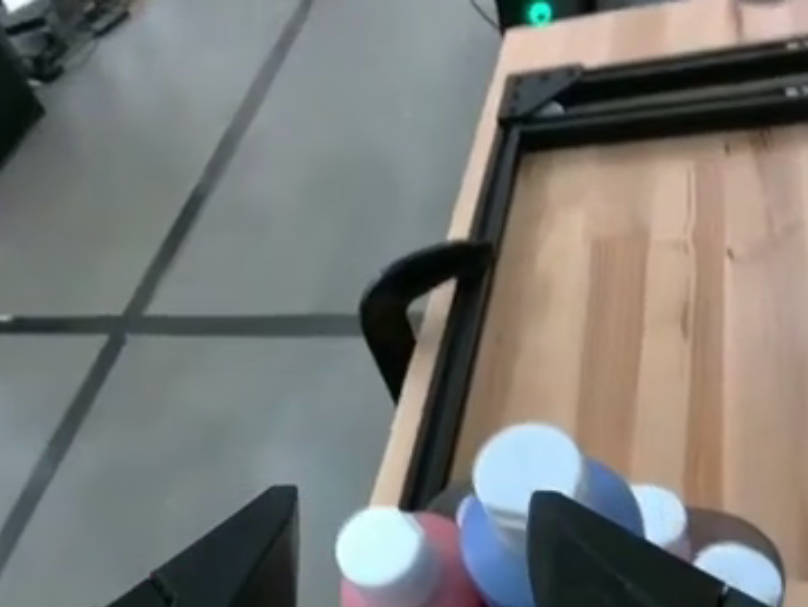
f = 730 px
On the image's horizontal axis, does the white cap near (388, 563) fall left or right of the tall blue bottle near (529, 458)?
Left
Image-space vertical direction needed to move the white cap near (388, 563) onto the tall blue bottle near (529, 458): up or down?
Up
